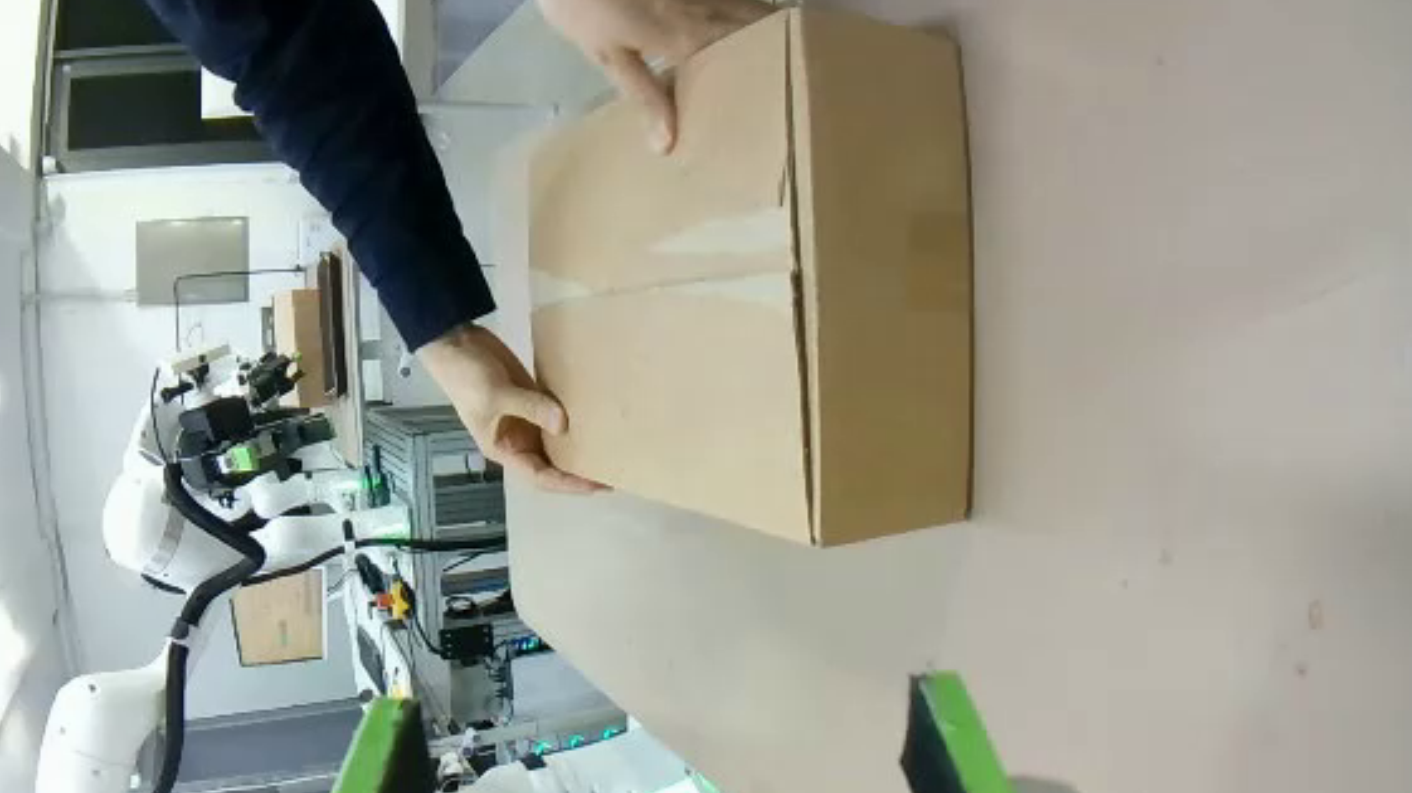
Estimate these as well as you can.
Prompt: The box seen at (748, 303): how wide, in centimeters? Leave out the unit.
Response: 23.5

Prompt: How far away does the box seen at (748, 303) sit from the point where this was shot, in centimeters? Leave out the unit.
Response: 41.0

